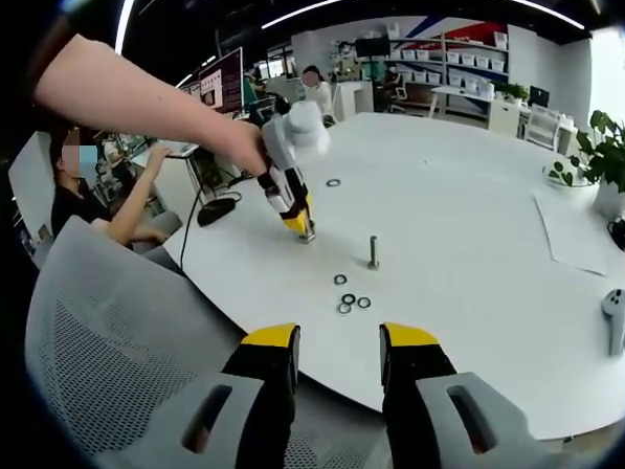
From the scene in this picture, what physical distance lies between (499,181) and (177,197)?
2.050 m

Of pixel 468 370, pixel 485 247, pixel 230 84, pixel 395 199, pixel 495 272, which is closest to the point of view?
pixel 468 370

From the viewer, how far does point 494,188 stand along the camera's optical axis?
397 millimetres

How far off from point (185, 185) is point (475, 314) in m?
2.022

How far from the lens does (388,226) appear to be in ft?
1.248

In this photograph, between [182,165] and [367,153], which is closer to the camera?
[367,153]

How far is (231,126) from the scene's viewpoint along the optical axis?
235 mm

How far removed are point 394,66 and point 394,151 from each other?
5283 mm

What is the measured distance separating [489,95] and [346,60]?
129.70 inches

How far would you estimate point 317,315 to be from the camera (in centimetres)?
28.3

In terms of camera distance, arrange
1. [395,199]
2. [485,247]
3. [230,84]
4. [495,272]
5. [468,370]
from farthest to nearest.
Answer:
1. [230,84]
2. [395,199]
3. [485,247]
4. [495,272]
5. [468,370]

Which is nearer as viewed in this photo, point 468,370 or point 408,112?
point 468,370

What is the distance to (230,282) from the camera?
357mm

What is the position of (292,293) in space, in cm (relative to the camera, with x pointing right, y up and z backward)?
(-3.0, -8.7, -31.8)

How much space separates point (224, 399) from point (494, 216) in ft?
1.627

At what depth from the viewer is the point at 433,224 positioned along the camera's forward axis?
35.8cm

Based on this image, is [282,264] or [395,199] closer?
[282,264]

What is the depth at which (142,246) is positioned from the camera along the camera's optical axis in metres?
0.755

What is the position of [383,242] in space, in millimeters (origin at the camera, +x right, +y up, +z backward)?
(119, -14, -356)

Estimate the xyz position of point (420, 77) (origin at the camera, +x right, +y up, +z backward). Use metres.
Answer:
(2.629, 3.947, -4.000)

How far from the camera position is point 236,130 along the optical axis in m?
0.238

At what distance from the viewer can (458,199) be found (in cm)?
39.5

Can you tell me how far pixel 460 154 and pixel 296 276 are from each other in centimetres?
62.2
